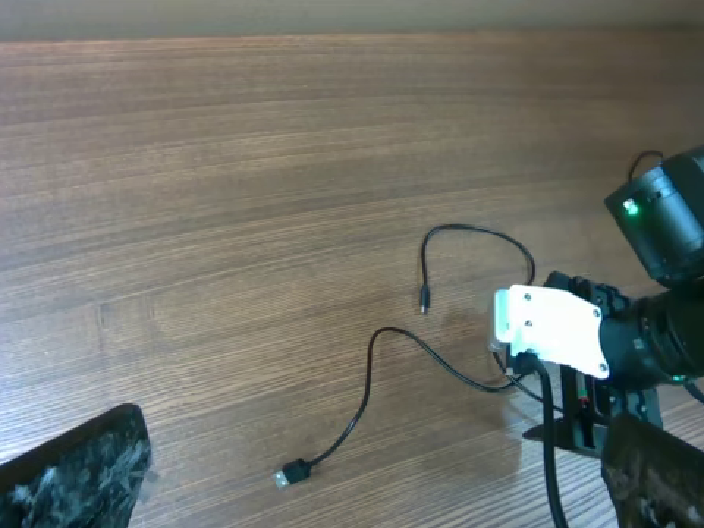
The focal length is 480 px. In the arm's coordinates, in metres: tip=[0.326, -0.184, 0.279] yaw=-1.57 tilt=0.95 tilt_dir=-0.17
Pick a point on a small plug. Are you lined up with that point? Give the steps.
Small plug: pixel (295, 471)
Spot straight below the gripper: (288, 485)
Offset right in the picture ~ 0.004 m
Offset up in the picture ~ 0.009 m
Picture right, in the arm's axes = (cos(yaw), sin(yaw)) = (cos(-1.57), sin(-1.57)) = (0.001, -1.000)
Picture up, in the arm's axes = (-sin(yaw), cos(yaw)) = (1.000, 0.001)
Move = offset right * picture right + offset up * picture up = 0.004 * (0.001, -1.000) + 0.009 * (1.000, 0.001) = (0.009, -0.004) m
Target = tip + move = (0.326, -0.184) + (0.009, -0.004) = (0.335, -0.188) m
Distance to move = sqrt(0.009**2 + (-0.004)**2) = 0.010 m
Lined up (within 0.02 m)? 0.010 < 0.02, so yes
